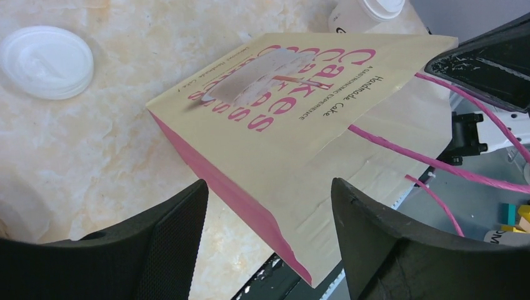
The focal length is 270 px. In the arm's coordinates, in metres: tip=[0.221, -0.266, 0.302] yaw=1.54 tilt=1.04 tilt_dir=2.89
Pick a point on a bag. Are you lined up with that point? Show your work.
Bag: at (269, 148)
Going straight down, the gripper lands at: (258, 185)
Offset right in the picture: about 0.011 m
Offset up in the picture: about 0.025 m
Picture right, in the arm's axes = (cos(yaw), sin(yaw)) = (cos(1.54), sin(1.54)) = (0.031, 1.000)
Picture up, in the arm's axes = (-sin(yaw), cos(yaw)) = (-1.000, 0.031)
Move = offset right * picture right + offset up * picture up = 0.011 * (0.031, 1.000) + 0.025 * (-1.000, 0.031) = (-0.025, 0.012) m
Target = tip + move = (0.221, -0.266) + (-0.025, 0.012) = (0.196, -0.254) m
Distance to move = sqrt((-0.025)^2 + 0.012^2) = 0.028 m
Lined up (within 0.02 m)? 0.028 >= 0.02, so no
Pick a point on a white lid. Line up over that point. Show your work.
White lid: at (47, 60)
Going straight down, the gripper lands at: (258, 185)
Offset right in the picture: about -0.205 m
Offset up in the picture: about 0.153 m
Picture right, in the arm's axes = (cos(yaw), sin(yaw)) = (cos(1.54), sin(1.54)) = (0.031, 1.000)
Picture up, in the arm's axes = (-sin(yaw), cos(yaw)) = (-1.000, 0.031)
Move = offset right * picture right + offset up * picture up = -0.205 * (0.031, 1.000) + 0.153 * (-1.000, 0.031) = (-0.159, -0.200) m
Target = tip + move = (0.221, -0.266) + (-0.159, -0.200) = (0.062, -0.466) m
Distance to move = sqrt((-0.159)^2 + (-0.200)^2) = 0.256 m
Lined up before moving (within 0.02 m)? 0.256 >= 0.02, so no
